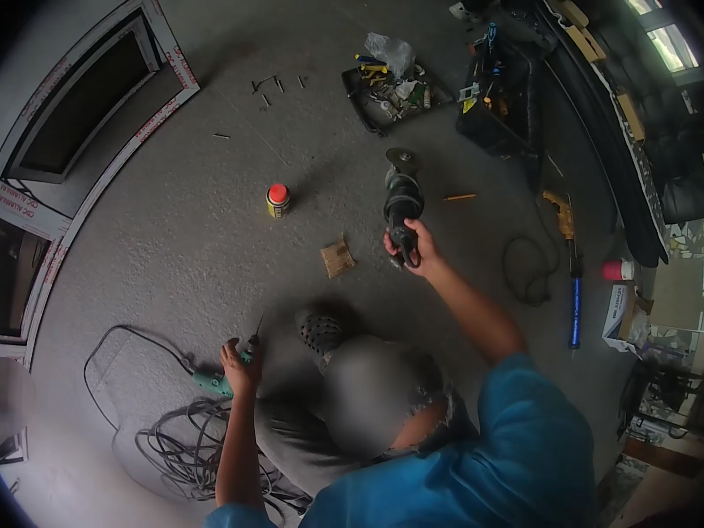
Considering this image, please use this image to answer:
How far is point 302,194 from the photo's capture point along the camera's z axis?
0.686 m

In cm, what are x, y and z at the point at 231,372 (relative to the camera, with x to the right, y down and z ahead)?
(-25.5, 22.5, 49.3)

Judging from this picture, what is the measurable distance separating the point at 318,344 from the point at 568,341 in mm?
1238

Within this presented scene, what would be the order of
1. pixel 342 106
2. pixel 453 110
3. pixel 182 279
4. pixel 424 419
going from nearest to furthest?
1. pixel 424 419
2. pixel 182 279
3. pixel 342 106
4. pixel 453 110

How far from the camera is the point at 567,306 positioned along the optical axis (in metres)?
0.958

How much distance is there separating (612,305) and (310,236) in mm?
1921

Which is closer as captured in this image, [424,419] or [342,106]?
[424,419]

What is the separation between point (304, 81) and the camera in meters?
0.683

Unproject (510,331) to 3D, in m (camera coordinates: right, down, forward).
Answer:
(0.253, 0.106, 0.368)

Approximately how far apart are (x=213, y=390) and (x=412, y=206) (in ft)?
2.204

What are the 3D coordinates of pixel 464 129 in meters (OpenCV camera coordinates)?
(0.375, -0.460, 0.774)

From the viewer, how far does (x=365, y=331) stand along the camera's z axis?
73.0 centimetres

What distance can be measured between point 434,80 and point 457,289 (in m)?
0.824

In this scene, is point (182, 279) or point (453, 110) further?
point (453, 110)

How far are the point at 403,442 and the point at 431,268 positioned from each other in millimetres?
338

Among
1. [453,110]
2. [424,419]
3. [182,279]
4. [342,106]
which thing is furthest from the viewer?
[453,110]

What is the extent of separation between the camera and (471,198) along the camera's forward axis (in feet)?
2.678

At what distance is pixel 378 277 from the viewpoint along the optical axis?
29.20 inches

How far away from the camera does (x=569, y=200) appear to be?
963 mm

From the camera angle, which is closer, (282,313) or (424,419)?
(424,419)

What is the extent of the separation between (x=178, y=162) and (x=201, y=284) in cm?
34.6

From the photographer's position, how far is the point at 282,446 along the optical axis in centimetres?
47.9

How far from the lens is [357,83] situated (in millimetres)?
719
